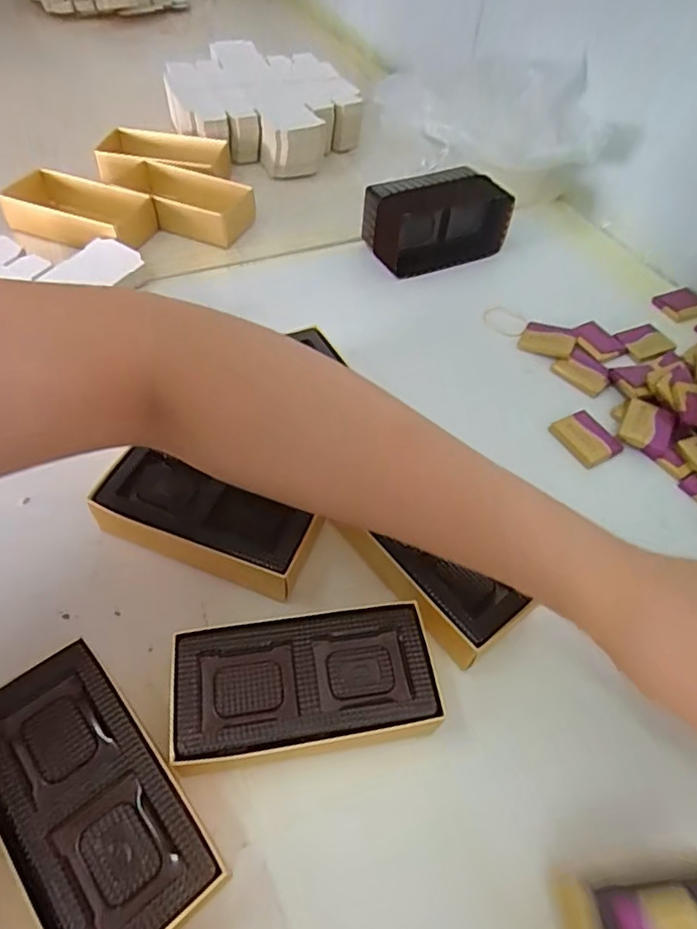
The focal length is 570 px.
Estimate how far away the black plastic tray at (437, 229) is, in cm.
49.7
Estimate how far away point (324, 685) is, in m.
0.24
